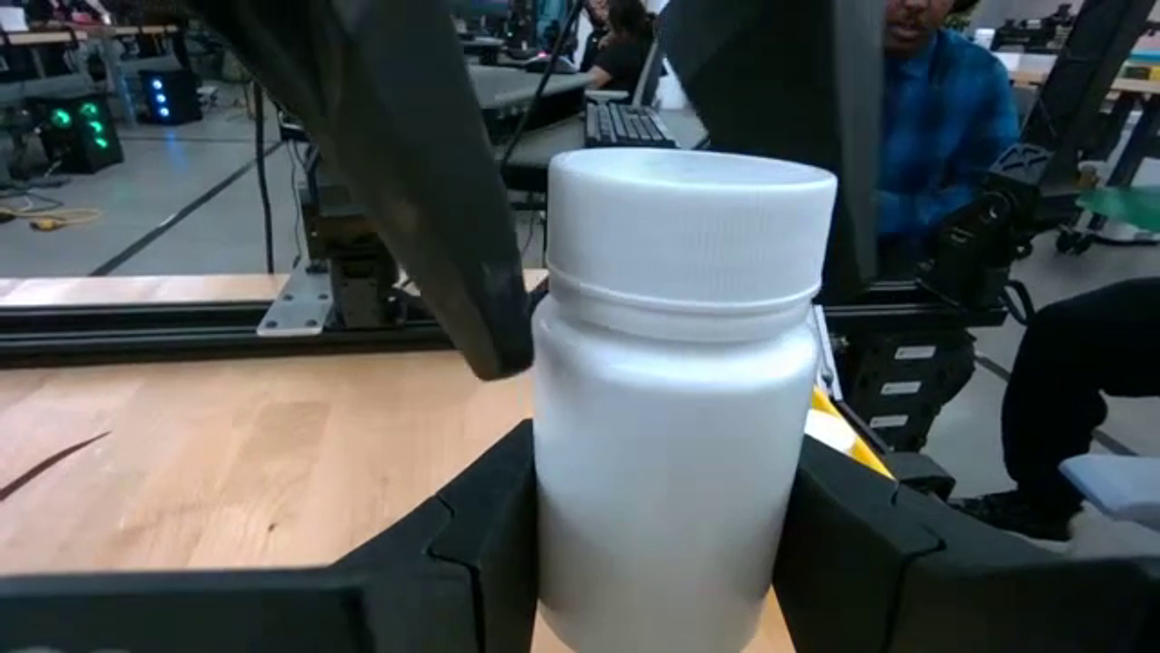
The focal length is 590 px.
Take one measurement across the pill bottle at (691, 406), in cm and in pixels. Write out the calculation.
Physical span ≈ 3.4 cm
Endpoints: (536, 392), (806, 417)
Span in pixels = √((806 − 536)² + (417 − 392)²) = 271 px
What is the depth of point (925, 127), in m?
1.101
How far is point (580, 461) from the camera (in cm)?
7.3
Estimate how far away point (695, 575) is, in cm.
7.5
